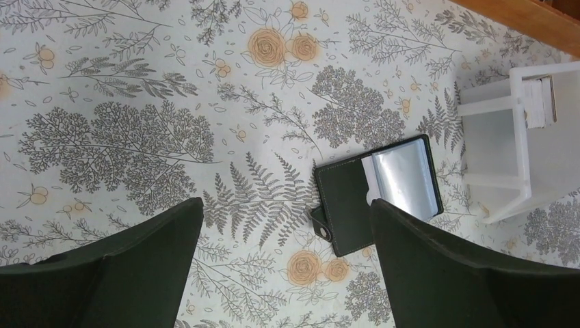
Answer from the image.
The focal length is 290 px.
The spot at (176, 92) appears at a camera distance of 275 millimeters.
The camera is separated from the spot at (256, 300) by 307 millimeters.
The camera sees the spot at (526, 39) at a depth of 417 millimeters.
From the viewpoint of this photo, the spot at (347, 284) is 340 millimeters away.
